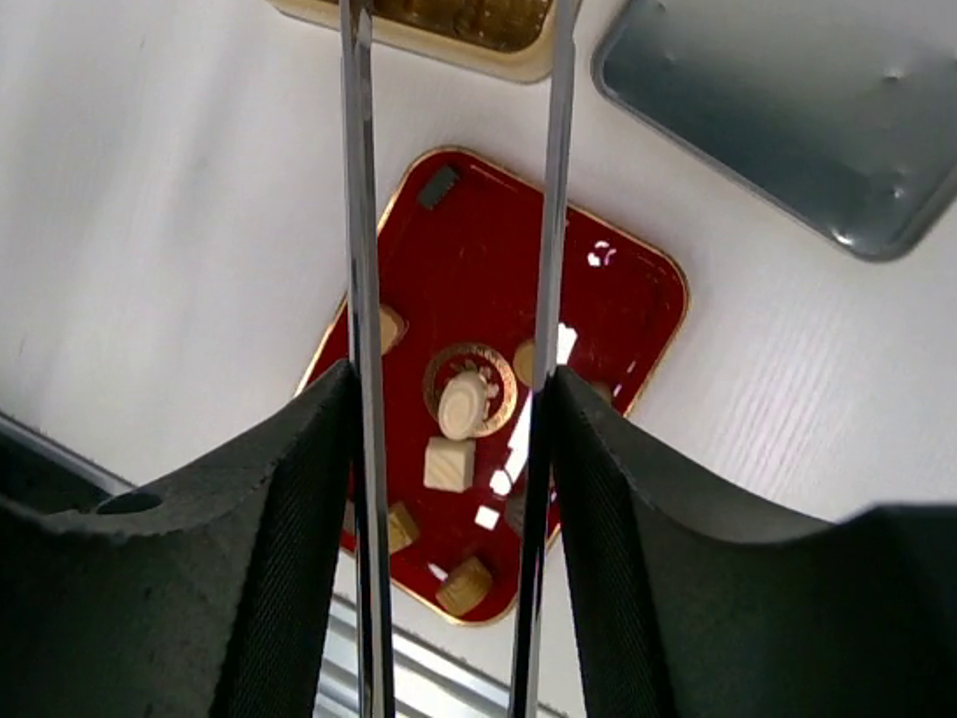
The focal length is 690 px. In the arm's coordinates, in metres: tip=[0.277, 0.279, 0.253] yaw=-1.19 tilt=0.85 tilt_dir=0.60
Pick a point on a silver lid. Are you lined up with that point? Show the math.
Silver lid: at (813, 51)
Going straight down, the gripper lands at: (564, 309)
Offset right in the picture ≈ 0.122 m
Offset up in the picture ≈ 0.131 m
Picture right, in the arm's axes = (cos(yaw), sin(yaw)) = (cos(-1.19), sin(-1.19)) = (0.372, -0.928)
Picture up, in the arm's axes = (-sin(yaw), cos(yaw)) = (0.928, 0.372)
Move = offset right × picture right + offset up × picture up = 0.122 × (0.372, -0.928) + 0.131 × (0.928, 0.372) = (0.167, -0.064) m
New position = tip + move = (0.277, 0.279) + (0.167, -0.064) = (0.444, 0.215) m
Distance to move = √(0.167² + (-0.064)²) = 0.179 m
Lined up (within 0.02 m)? 0.179 ≥ 0.02, so no
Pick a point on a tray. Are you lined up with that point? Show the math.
Tray: at (496, 255)
Going straight down, the gripper lands at: (564, 309)
Offset right in the picture ≈ -0.038 m
Offset up in the picture ≈ 0.029 m
Picture right, in the arm's axes = (cos(yaw), sin(yaw)) = (cos(-1.19), sin(-1.19)) = (0.372, -0.928)
Picture up, in the arm's axes = (-sin(yaw), cos(yaw)) = (0.928, 0.372)
Move = offset right × picture right + offset up × picture up = -0.038 × (0.372, -0.928) + 0.029 × (0.928, 0.372) = (0.013, 0.046) m
New position = tip + move = (0.277, 0.279) + (0.013, 0.046) = (0.290, 0.325) m
Distance to move = √(0.013² + 0.046²) = 0.048 m
Lined up (within 0.02 m)? 0.048 ≥ 0.02, so no
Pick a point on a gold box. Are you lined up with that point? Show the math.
Gold box: at (410, 43)
Going straight down, the gripper lands at: (564, 309)
Offset right in the picture ≈ -0.078 m
Offset up in the picture ≈ 0.139 m
Picture right, in the arm's axes = (cos(yaw), sin(yaw)) = (cos(-1.19), sin(-1.19)) = (0.372, -0.928)
Picture up, in the arm's axes = (-sin(yaw), cos(yaw)) = (0.928, 0.372)
Move = offset right × picture right + offset up × picture up = -0.078 × (0.372, -0.928) + 0.139 × (0.928, 0.372) = (0.100, 0.124) m
New position = tip + move = (0.277, 0.279) + (0.100, 0.124) = (0.377, 0.403) m
Distance to move = √(0.100² + 0.124²) = 0.159 m
Lined up (within 0.02 m)? 0.159 ≥ 0.02, so no
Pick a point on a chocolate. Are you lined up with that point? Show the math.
Chocolate: at (450, 464)
Going straight down, the gripper lands at: (564, 309)
Offset right in the picture ≈ -0.061 m
Offset up in the picture ≈ -0.088 m
Picture right, in the arm's axes = (cos(yaw), sin(yaw)) = (cos(-1.19), sin(-1.19)) = (0.372, -0.928)
Picture up, in the arm's axes = (-sin(yaw), cos(yaw)) = (0.928, 0.372)
Move = offset right × picture right + offset up × picture up = -0.061 × (0.372, -0.928) + (-0.088) × (0.928, 0.372) = (-0.104, 0.024) m
New position = tip + move = (0.277, 0.279) + (-0.104, 0.024) = (0.173, 0.303) m
Distance to move = √((-0.104)² + 0.024²) = 0.107 m
Lined up (within 0.02 m)? 0.107 ≥ 0.02, so no
